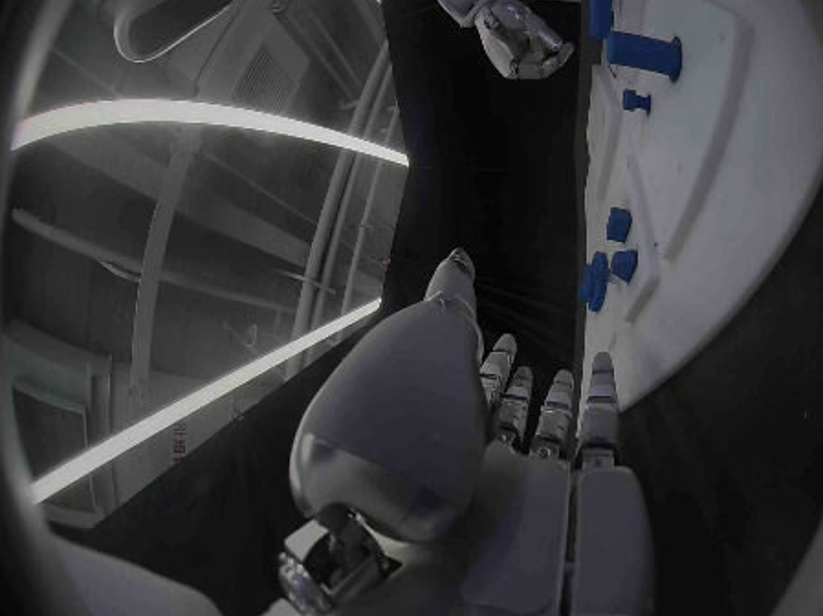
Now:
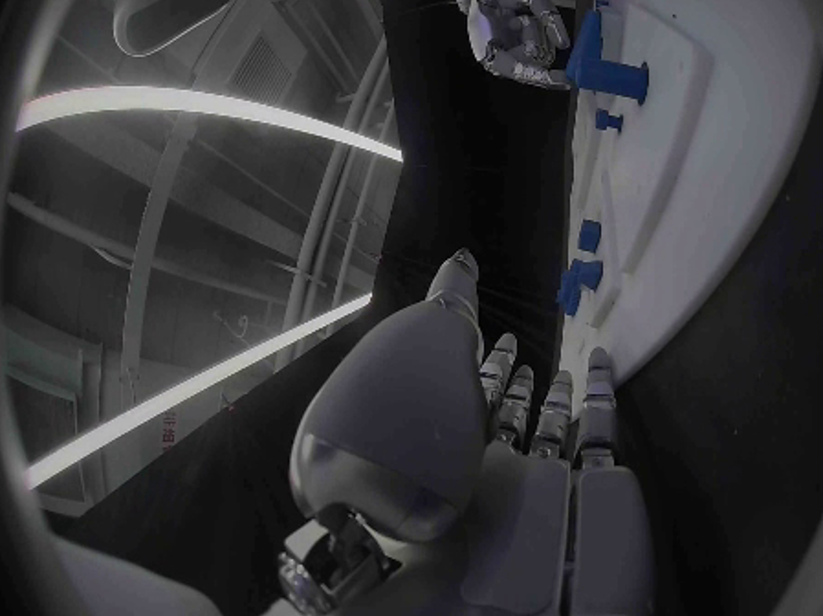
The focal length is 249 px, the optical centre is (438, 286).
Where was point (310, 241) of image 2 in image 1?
[318, 248]
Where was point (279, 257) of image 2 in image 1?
[287, 266]
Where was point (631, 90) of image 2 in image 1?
[665, 65]
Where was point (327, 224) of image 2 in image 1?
[334, 231]
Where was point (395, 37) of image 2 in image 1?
[398, 40]
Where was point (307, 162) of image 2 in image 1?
[312, 169]
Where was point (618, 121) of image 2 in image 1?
[646, 102]
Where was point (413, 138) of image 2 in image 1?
[418, 141]
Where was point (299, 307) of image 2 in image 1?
[308, 314]
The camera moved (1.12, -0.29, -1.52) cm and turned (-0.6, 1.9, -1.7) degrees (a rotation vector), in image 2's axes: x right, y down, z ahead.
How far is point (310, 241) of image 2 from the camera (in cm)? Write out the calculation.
In image 1: (318, 248)
Lens distortion: too large to triangulate
Depth by eye ≈ 225.7 cm
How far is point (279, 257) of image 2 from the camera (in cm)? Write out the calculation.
In image 1: (287, 266)
Lens distortion: too large to triangulate
Depth by eye ≈ 236.8 cm
